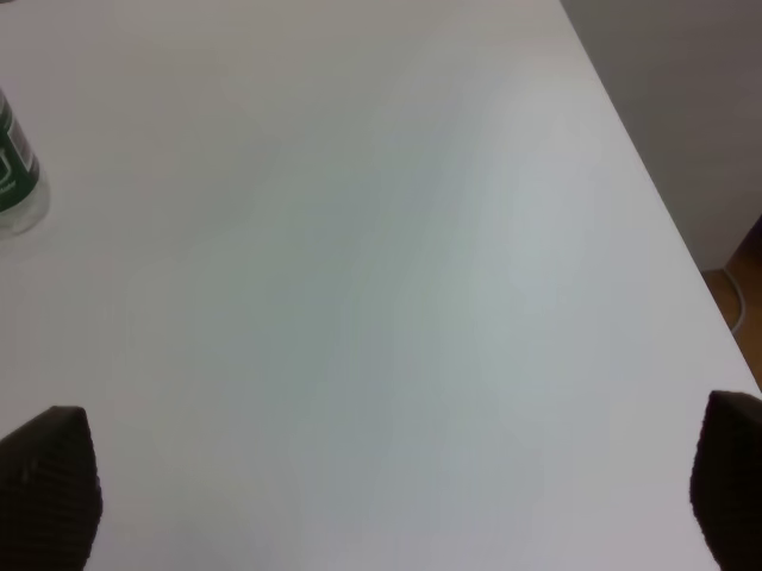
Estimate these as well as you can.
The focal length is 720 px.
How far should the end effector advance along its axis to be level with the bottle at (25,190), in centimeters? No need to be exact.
30 centimeters

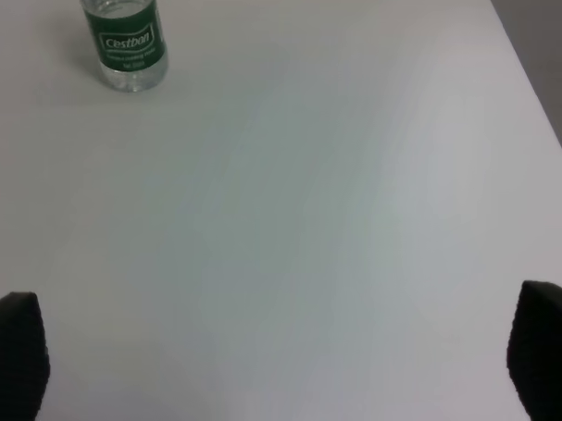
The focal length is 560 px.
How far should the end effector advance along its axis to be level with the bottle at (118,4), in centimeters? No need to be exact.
35 centimeters

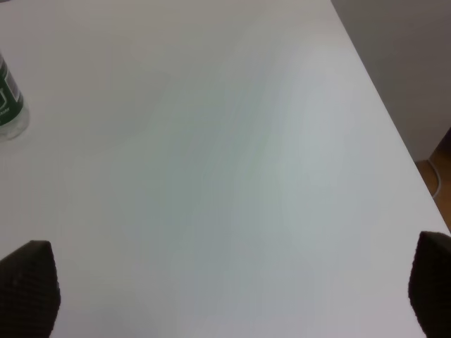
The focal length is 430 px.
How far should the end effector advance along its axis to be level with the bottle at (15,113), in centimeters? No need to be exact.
30 centimeters

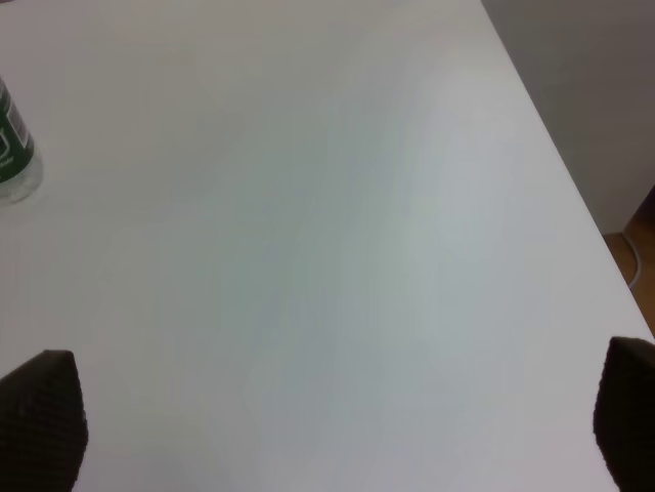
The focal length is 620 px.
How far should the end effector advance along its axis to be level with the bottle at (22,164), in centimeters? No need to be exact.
30 centimeters

